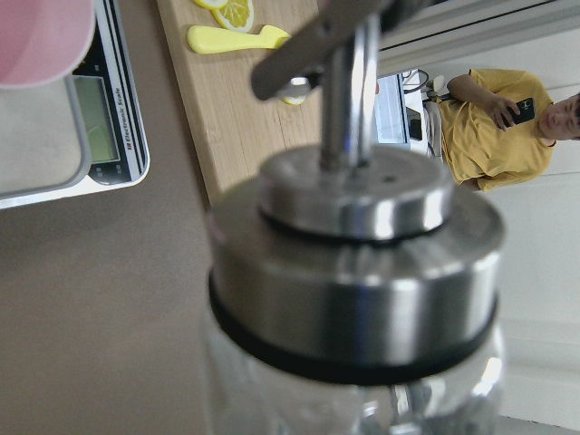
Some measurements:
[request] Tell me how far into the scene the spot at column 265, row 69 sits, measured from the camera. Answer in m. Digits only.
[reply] 0.187
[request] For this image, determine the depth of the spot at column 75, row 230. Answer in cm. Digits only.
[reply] 27.3
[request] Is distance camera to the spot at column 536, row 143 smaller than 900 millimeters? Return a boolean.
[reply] False
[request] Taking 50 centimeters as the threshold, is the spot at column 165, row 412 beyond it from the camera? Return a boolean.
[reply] False
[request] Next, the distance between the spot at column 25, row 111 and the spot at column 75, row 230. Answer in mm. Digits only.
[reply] 85
